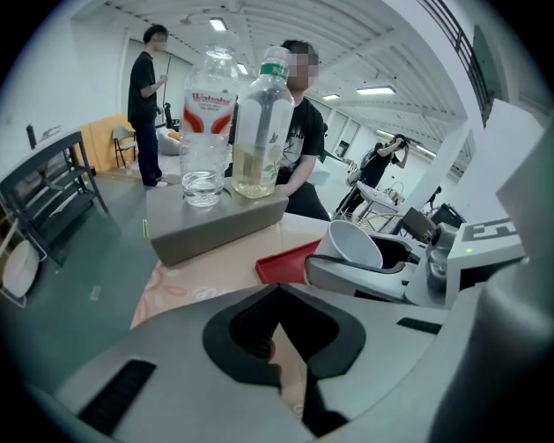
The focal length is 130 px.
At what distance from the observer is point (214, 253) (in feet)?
0.667

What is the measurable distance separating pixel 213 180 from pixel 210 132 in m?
0.063

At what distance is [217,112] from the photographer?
106mm

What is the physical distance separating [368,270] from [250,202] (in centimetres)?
18.9

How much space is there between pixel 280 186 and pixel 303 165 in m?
0.182

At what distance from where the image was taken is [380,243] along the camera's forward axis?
149mm

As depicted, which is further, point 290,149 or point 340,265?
point 290,149

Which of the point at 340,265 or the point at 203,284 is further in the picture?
the point at 203,284

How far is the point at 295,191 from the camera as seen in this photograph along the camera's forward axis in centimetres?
66.2

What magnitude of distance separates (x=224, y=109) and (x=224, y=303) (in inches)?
6.86

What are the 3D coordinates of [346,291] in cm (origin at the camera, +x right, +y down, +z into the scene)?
(6.0, 6.1, 10.0)

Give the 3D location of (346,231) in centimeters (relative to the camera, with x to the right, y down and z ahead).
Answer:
(9.3, 1.3, 16.6)

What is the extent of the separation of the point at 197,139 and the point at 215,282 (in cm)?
18.3

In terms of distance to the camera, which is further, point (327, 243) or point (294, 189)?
point (294, 189)

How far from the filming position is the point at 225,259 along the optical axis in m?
0.202

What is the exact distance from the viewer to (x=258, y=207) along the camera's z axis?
0.219 metres

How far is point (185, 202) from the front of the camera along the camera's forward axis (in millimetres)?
175

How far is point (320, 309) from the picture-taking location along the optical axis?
6.6 cm

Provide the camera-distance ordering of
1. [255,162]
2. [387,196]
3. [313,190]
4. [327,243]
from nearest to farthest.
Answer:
[327,243] < [255,162] < [313,190] < [387,196]

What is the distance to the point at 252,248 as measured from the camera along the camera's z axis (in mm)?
233

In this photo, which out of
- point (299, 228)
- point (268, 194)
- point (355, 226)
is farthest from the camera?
point (299, 228)

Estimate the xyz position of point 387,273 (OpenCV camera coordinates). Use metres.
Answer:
(0.095, 0.045, 0.090)

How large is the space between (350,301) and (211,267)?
0.187 metres
